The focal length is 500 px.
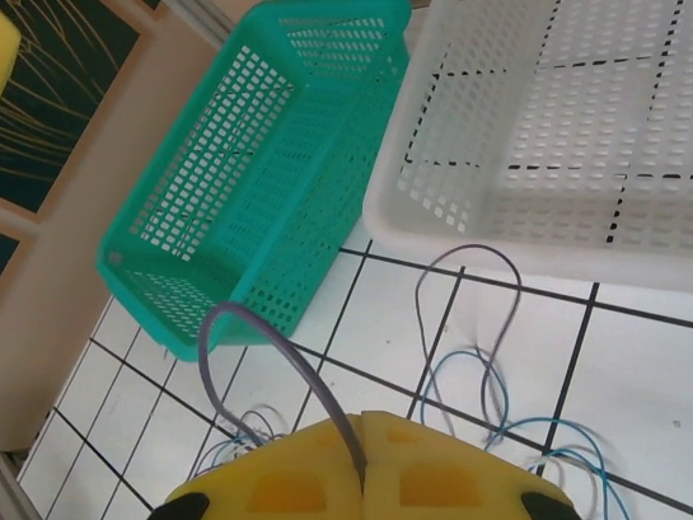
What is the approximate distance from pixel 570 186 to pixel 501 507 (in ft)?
1.156

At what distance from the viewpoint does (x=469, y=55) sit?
1.254ft

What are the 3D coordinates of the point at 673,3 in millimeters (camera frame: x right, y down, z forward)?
(250, -197, 376)

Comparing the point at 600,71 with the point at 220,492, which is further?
the point at 600,71

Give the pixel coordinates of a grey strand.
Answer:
(294, 355)

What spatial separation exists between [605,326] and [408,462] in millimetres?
296

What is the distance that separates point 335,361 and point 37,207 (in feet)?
1.694

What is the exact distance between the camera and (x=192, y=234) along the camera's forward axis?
59.8 cm

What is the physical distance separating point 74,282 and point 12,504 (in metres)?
0.294

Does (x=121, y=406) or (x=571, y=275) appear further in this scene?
(x=121, y=406)

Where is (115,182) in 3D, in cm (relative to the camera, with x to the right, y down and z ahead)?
(-35.1, -11.8, 76.2)

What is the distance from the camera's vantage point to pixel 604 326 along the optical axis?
32.1cm

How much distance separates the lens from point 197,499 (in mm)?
63

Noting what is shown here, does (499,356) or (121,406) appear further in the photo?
(121,406)

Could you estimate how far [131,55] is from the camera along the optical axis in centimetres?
74.9

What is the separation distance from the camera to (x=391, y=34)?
15.80 inches

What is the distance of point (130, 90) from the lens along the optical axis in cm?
75.7

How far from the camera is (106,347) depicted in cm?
66.0
